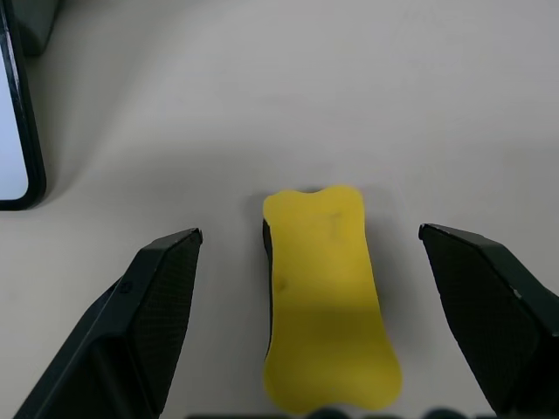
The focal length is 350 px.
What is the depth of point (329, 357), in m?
0.101
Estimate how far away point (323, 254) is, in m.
0.116
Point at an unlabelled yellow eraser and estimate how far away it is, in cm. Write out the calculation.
Location: (327, 298)
Edge pixels: (318, 190), (334, 402)
Size in the image = sqrt((334 - 318)^2 + (402 - 190)^2) = 213 px
True size: about 6.9 cm
Distance = focal length * true size / size in the image = 350 * 6.9 / 213 = 11.3 cm
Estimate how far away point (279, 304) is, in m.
0.109
